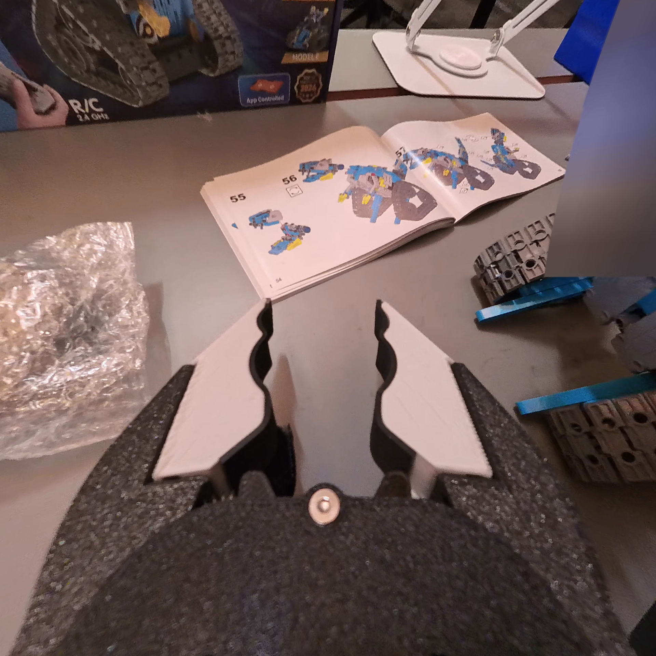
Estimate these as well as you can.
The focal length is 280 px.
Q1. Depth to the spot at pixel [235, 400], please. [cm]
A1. 8

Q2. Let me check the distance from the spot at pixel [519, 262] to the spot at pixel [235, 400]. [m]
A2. 0.20

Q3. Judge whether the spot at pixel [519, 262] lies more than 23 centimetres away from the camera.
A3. no

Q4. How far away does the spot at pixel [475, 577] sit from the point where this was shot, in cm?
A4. 4

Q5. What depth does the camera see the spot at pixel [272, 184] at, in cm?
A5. 24

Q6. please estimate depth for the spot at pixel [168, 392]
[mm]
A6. 80

